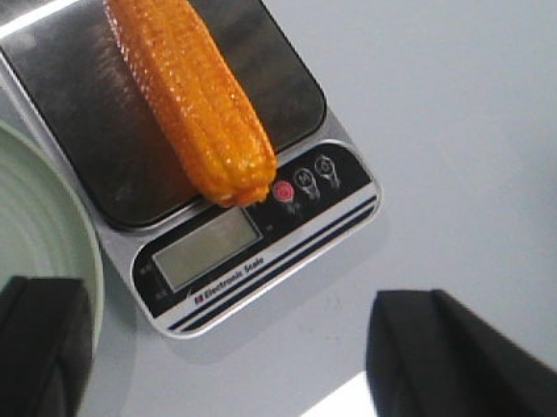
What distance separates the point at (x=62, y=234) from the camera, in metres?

Depth: 0.308 metres.

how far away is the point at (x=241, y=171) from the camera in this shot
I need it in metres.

That's 0.282 metres.

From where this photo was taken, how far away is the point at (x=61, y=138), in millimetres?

Estimated at 299 millimetres.

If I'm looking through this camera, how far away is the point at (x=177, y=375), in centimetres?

I'd say 32.5 centimetres.

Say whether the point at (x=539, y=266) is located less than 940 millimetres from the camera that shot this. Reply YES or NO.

YES.

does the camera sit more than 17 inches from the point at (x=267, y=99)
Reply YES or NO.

NO.

